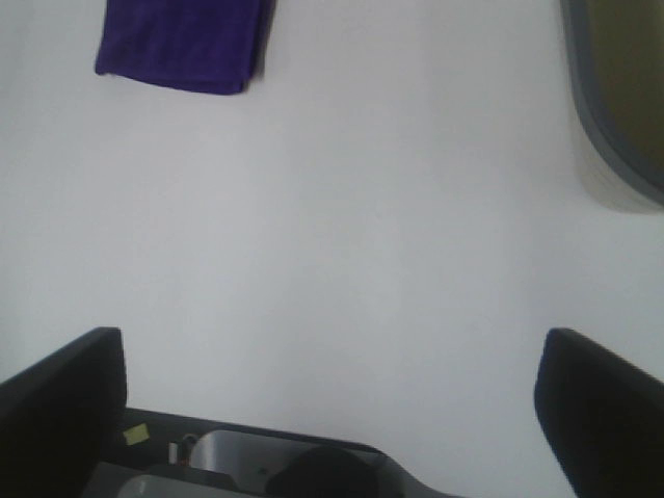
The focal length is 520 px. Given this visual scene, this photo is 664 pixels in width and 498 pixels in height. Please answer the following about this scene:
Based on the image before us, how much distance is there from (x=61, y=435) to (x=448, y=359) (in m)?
0.317

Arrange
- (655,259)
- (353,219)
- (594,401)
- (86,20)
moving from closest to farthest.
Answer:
(594,401), (655,259), (353,219), (86,20)

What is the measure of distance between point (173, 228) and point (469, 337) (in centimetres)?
26.3

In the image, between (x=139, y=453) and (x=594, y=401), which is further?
(x=139, y=453)

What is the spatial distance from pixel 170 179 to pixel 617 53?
14.05 inches

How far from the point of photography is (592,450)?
0.333 feet

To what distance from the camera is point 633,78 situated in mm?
344

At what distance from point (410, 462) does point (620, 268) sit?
0.652 ft

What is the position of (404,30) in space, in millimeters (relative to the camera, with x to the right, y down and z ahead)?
(56, -167, 394)

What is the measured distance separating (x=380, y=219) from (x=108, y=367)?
301 millimetres

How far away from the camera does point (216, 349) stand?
1.440ft

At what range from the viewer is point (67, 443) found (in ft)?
0.320

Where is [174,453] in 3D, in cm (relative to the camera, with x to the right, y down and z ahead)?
(-13.3, 17.3, 44.9)

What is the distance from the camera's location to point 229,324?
0.436 metres

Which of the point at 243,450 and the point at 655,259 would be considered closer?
the point at 655,259

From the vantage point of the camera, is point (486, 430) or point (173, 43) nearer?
point (486, 430)

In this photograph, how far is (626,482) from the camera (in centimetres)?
9.2

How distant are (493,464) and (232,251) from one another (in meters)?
0.254

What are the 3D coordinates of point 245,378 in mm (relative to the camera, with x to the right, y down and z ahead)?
(-70, 106, 430)

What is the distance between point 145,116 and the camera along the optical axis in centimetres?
46.5

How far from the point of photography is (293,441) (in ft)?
1.365

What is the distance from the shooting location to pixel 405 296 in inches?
15.35

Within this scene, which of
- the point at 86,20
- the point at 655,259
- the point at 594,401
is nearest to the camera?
the point at 594,401
